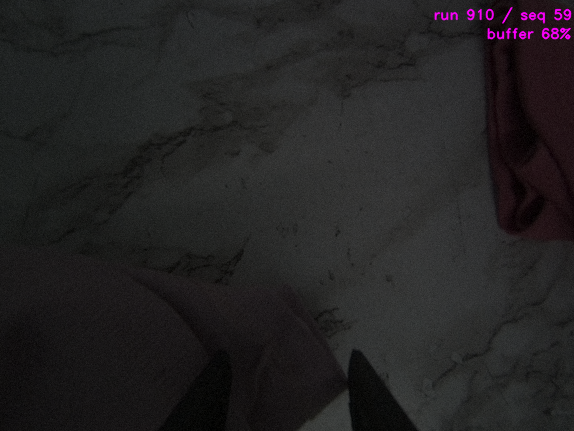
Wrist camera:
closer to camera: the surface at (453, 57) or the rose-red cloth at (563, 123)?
The rose-red cloth at (563, 123)
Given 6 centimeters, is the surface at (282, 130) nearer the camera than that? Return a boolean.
False
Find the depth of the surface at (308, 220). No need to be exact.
12 centimeters
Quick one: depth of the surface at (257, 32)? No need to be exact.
12 centimeters
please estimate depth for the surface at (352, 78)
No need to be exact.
13 centimeters
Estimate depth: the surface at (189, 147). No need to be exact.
11 centimeters
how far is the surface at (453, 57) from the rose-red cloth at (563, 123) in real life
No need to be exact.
6 centimeters
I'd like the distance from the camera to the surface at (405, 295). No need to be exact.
12 centimeters
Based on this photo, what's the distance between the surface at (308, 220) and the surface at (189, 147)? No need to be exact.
6 centimeters
